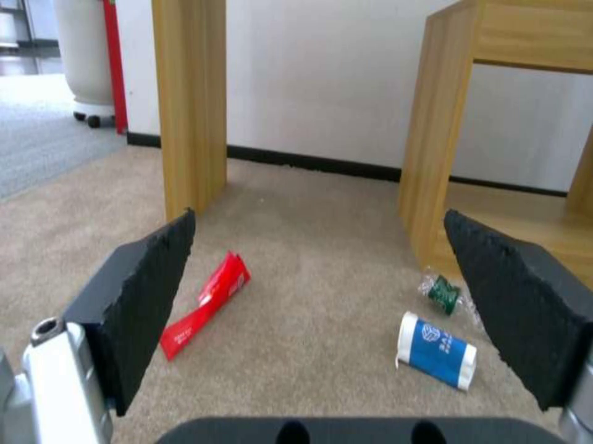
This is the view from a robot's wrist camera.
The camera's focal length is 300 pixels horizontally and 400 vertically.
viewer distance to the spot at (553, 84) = 44.6 inches
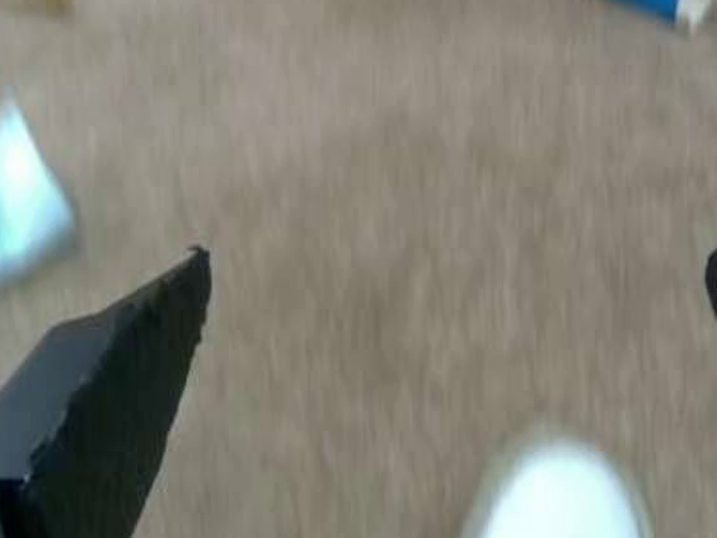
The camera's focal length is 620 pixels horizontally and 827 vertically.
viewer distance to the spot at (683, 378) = 13.8 inches
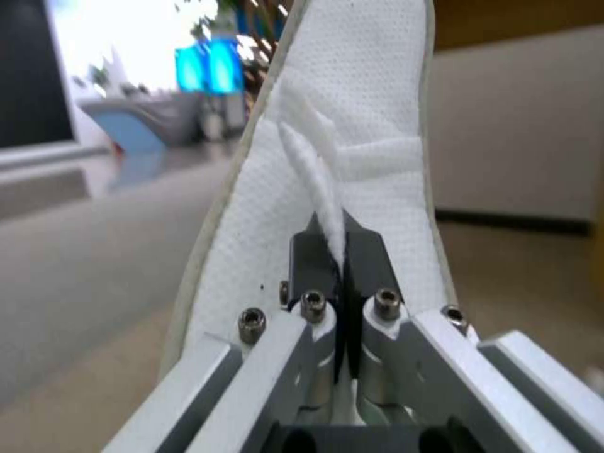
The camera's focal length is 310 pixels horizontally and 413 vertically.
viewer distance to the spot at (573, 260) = 38.6 inches
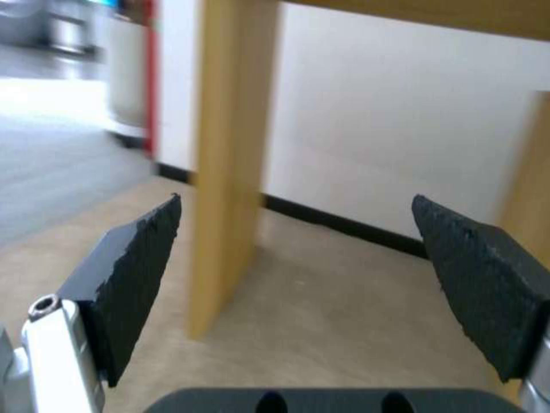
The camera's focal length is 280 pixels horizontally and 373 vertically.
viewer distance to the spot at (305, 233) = 41.3 inches
